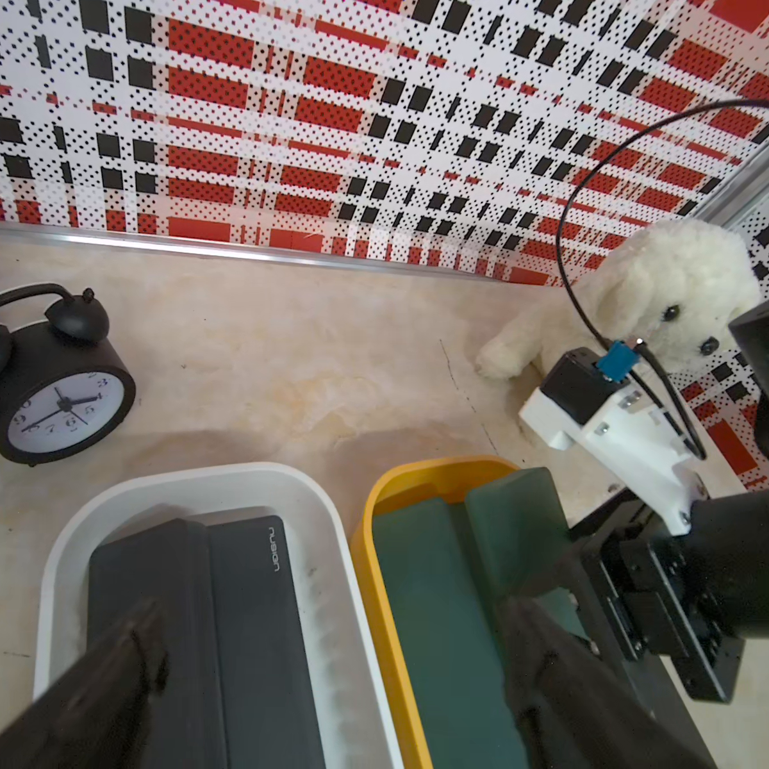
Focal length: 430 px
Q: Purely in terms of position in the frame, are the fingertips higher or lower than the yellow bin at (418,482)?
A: Lower.
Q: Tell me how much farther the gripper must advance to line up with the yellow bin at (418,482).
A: 7.8 inches.
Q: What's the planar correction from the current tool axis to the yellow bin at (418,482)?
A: Right 2.6 inches and down 4.9 inches.
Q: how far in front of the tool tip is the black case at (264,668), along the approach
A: 3.7 inches.
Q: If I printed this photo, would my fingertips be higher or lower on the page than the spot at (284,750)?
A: Higher.
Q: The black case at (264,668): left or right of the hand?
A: Left.
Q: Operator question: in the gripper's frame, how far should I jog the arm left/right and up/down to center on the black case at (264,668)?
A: Left 1.6 inches and down 6.6 inches.
